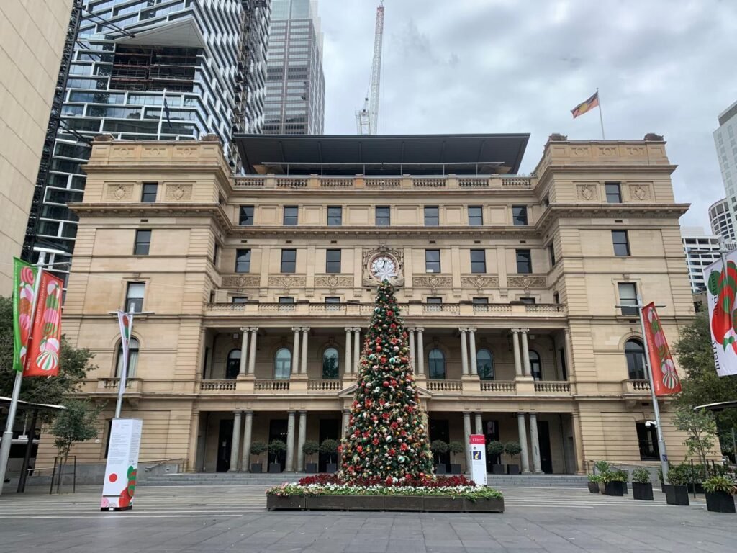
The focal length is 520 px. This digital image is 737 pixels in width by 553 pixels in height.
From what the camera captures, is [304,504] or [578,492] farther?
[578,492]

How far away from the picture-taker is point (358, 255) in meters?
40.3

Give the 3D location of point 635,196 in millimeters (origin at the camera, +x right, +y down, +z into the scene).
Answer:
(19317, -5746, 37875)

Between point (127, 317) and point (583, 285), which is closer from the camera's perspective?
point (127, 317)

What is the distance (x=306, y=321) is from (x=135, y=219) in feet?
48.5

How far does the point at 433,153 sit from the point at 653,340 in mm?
26281

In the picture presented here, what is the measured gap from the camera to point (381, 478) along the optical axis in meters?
17.0

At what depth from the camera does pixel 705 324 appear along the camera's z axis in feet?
99.2

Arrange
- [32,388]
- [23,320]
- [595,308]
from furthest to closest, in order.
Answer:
[595,308], [32,388], [23,320]

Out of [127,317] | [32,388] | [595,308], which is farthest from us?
[595,308]

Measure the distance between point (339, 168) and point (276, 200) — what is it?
8520 mm

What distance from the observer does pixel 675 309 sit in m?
35.4

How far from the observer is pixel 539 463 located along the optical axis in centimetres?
3325

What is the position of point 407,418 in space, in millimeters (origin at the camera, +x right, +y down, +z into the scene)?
(1337, 4847, 17875)

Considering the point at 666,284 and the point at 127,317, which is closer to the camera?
the point at 127,317

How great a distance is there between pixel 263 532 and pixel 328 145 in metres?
38.7

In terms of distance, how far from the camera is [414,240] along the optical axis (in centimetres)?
4066

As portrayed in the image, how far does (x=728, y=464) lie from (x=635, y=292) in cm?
1387

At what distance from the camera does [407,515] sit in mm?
14867

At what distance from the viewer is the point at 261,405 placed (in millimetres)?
34594

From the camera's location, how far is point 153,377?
34.5m

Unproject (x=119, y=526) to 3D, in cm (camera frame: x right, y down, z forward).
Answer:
(-596, 598, 1253)

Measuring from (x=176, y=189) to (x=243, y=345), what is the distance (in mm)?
12668
